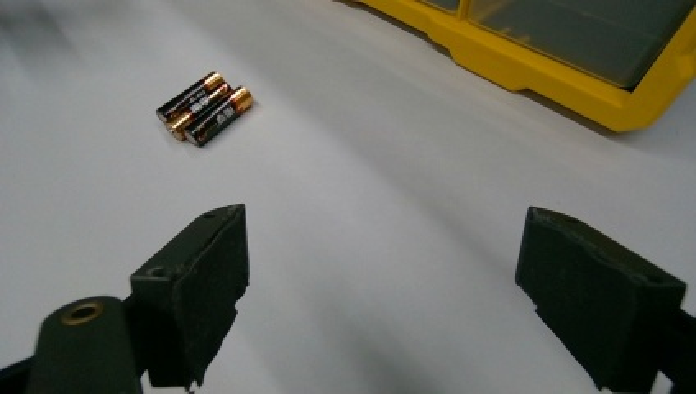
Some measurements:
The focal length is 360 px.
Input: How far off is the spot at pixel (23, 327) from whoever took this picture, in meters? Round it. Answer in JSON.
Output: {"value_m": 0.16}
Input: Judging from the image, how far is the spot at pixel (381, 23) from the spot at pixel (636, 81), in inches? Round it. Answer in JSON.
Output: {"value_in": 7}
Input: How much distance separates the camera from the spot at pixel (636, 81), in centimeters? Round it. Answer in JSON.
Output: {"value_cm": 20}
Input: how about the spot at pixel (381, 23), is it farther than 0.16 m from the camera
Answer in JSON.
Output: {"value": true}
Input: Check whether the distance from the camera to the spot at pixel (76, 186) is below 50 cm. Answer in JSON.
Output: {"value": true}
